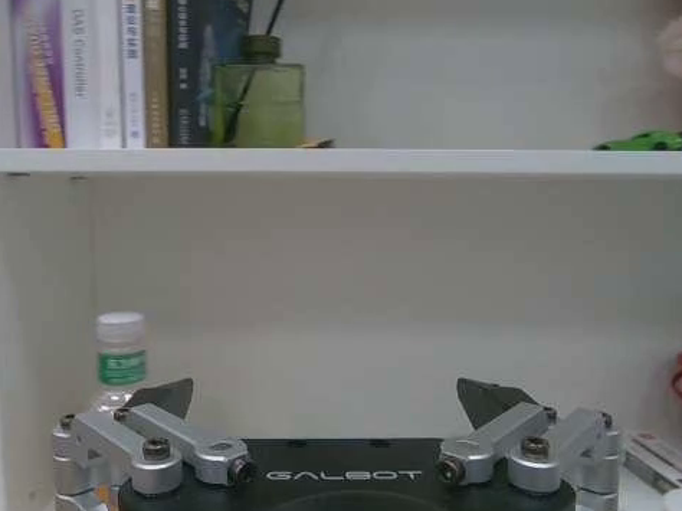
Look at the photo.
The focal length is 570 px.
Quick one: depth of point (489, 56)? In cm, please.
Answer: The estimated depth of point (489, 56) from the camera is 69.2 centimetres.
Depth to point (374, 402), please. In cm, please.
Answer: The distance from the camera to point (374, 402) is 72.6 centimetres.
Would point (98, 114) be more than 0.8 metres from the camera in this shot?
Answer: no
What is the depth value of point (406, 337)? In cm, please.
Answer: The camera sees point (406, 337) at a depth of 72.0 centimetres.
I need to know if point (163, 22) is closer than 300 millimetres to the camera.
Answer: no
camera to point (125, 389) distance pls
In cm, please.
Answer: The camera is separated from point (125, 389) by 47.4 centimetres.
